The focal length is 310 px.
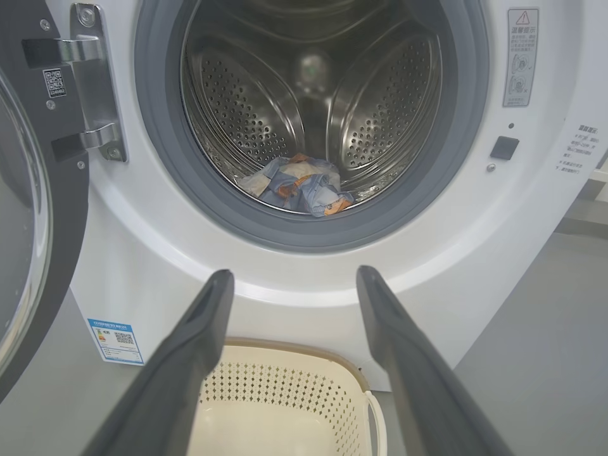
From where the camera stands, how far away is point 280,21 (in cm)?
49.3

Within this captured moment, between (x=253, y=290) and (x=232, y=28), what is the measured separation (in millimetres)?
406

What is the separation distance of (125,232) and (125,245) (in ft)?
0.063

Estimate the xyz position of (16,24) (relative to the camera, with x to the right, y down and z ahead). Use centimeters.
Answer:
(-18.3, -12.9, 18.3)

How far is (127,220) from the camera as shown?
1.112 feet

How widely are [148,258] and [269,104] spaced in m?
0.369

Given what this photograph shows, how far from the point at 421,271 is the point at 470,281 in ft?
0.192

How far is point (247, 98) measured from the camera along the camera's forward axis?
1.830ft

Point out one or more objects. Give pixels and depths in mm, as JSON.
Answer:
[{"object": "metal hinge", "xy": [95, 82], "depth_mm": 256}]

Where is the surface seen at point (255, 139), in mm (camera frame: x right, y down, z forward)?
(-92, -169, 596)

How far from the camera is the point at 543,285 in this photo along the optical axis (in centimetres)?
85.0

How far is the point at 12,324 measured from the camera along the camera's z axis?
0.168m

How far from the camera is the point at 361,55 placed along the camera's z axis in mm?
526

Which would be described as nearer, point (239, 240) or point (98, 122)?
point (98, 122)

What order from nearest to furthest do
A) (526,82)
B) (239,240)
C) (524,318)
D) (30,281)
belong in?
(30,281) → (526,82) → (239,240) → (524,318)

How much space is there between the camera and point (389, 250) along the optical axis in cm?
36.9

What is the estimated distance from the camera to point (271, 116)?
597 mm
